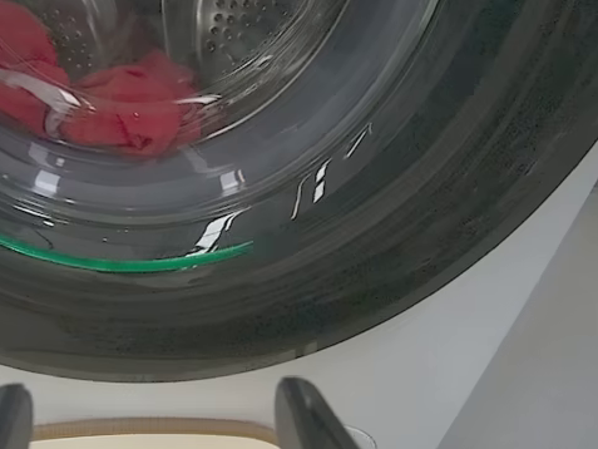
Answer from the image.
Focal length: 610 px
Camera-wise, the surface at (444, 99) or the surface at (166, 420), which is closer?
the surface at (444, 99)

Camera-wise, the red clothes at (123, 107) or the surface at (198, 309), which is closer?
the surface at (198, 309)

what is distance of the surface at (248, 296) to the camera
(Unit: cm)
36.3cm

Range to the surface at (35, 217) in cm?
34.0cm

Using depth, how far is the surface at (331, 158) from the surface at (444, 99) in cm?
6.8cm

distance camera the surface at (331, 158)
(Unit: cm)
37.8cm

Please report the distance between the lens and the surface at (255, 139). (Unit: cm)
40.6cm

